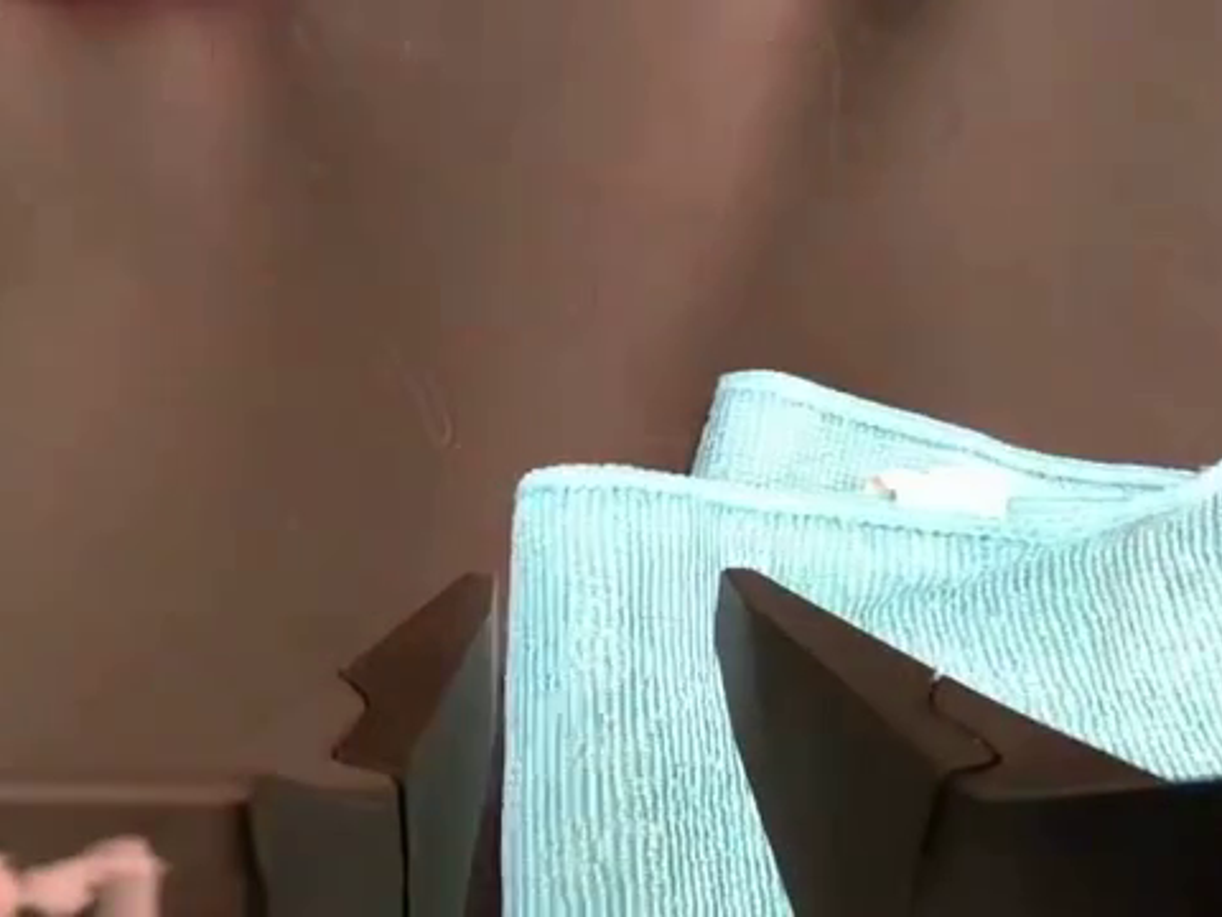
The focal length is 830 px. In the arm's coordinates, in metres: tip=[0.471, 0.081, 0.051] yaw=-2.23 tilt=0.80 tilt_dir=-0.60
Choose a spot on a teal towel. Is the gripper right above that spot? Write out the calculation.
Teal towel: pixel (981, 663)
Spot straight below the gripper: (599, 669)
Error right in the picture: about 0.069 m
Error up in the picture: about 0.000 m
Picture right, in the arm's axes = (cos(yaw), sin(yaw)) = (cos(-2.23), sin(-2.23)) = (-0.612, -0.790)
Picture up, in the arm's axes = (-sin(yaw), cos(yaw)) = (0.790, -0.612)
Move = error right * picture right + error up * picture up = 0.069 * (-0.612, -0.790) + 0.000 * (0.790, -0.612) = (-0.042, -0.055) m
Goal = tip + move = (0.471, 0.081) + (-0.042, -0.055) = (0.429, 0.026) m
Distance to move = sqrt((-0.042)^2 + (-0.055)^2) = 0.069 m
Lined up (within 0.02 m)? 0.069 >= 0.02, so no
